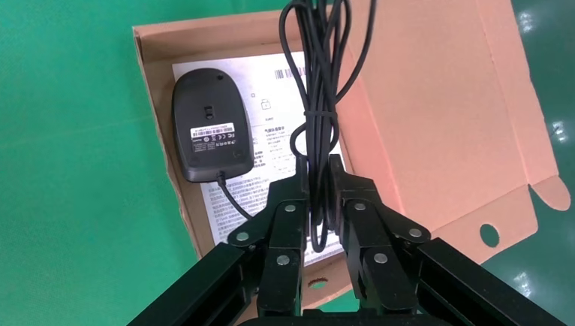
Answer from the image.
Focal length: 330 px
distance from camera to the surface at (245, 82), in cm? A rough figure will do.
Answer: Around 32 centimetres.
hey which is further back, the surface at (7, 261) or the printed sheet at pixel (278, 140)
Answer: That's the printed sheet at pixel (278, 140).
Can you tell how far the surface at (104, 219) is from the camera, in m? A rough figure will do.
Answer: The depth is 0.27 metres.
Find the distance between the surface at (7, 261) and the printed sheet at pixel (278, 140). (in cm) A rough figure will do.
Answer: The distance is about 23 centimetres.
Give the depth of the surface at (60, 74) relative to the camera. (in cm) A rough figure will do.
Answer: Approximately 26 centimetres.
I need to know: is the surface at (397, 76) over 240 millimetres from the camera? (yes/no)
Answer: Yes.
